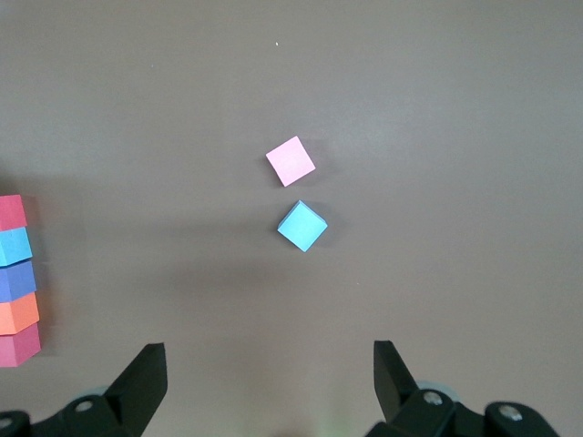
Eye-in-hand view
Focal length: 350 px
How much distance separates the camera from the spot at pixel column 116, row 372? Roughly is fine. Write numbers in words.
seventy centimetres
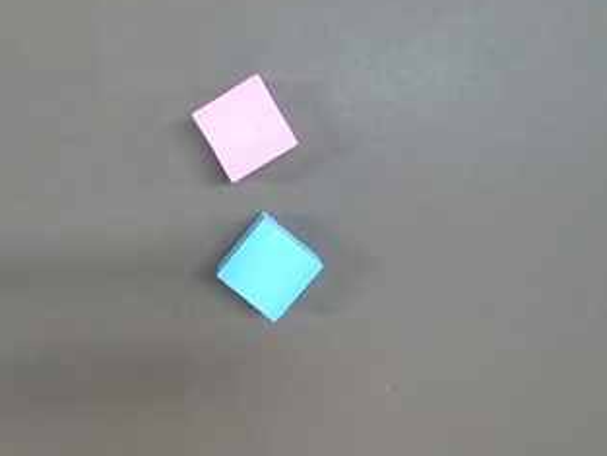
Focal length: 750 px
How much distance separates the camera from the spot at pixel column 433, row 396? Roughly is fine. Write numbers in words.
sixty-seven centimetres
